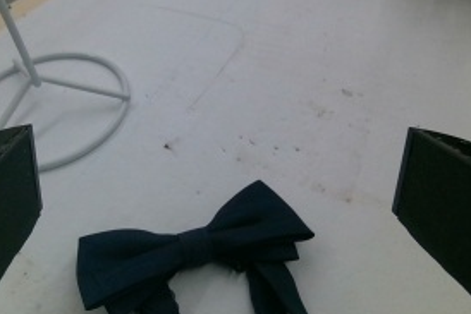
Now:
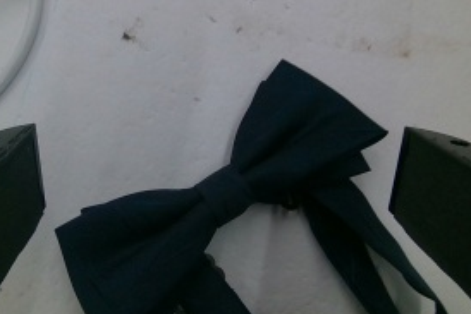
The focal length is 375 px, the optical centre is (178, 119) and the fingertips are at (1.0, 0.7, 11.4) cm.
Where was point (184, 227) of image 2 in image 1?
[161, 253]
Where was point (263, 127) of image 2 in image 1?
[234, 210]
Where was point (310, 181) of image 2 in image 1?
[254, 251]
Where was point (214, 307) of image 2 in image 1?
out of view
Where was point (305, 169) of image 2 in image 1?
[251, 239]
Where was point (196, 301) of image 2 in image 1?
[152, 313]
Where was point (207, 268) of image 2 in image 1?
[166, 295]
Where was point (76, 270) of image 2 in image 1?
[84, 263]
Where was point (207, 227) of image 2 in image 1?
[174, 257]
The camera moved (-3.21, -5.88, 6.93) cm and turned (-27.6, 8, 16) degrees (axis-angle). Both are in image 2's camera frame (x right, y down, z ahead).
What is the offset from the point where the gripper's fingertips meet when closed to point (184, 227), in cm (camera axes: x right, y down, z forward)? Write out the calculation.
Same point in image 1: (161, 253)
Lens distortion: small
With the camera's turn undone = (161, 253) rotated by (27.6, -8, -16) degrees = (121, 76)
Shift in y = 76 - 227 = -151 px
Pixels from centre = 76 - 119 = -43 px
Depth = (focal length * move down - pixels from centre * move ahead) / shift = (375 * (-5.88) - (-43) * 6.93) / (-151) = (-2205 - (-297.99)) / (-151) = -1907.01 / (-151) = 12.6 cm
Right of the camera = (x - centre x) * depth / focal length = (184 - 178) * 12.6 / 375 = 0.2 cm
Down from the camera = (y - centre y) * depth / focal length = (227 - 119) * 12.6 / 375 = 3.6 cm
Offset = (right, down, depth) - fingertips = (0.2, 3.6, 12.6) - (1.0, 0.7, 11.4) = (-0.8, 2.9, 1.2) cm
Between the fingers? no
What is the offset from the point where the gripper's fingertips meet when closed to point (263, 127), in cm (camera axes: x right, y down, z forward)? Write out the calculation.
Same point in image 1: (234, 210)
Lens distortion: small
With the camera's turn undone = (234, 210) rotated by (27.6, -8, -16) degrees = (178, 16)
Shift in y = 16 - 127 = -111 px
Pixels from centre = 16 - 119 = -103 px
Depth = (focal length * move down - pixels from centre * move ahead) / shift = (375 * (-5.88) - (-103) * 6.93) / (-111) = (-2205 - (-713.79)) / (-111) = -1491.21 / (-111) = 13.4 cm
Right of the camera = (x - centre x) * depth / focal length = (263 - 178) * 13.4 / 375 = 3.0 cm
Down from the camera = (y - centre y) * depth / focal length = (127 - 119) * 13.4 / 375 = 0.3 cm
Offset = (right, down, depth) - fingertips = (3.0, 0.3, 13.4) - (1.0, 0.7, 11.4) = (2.0, -0.4, 2.0) cm
Between the fingers? no
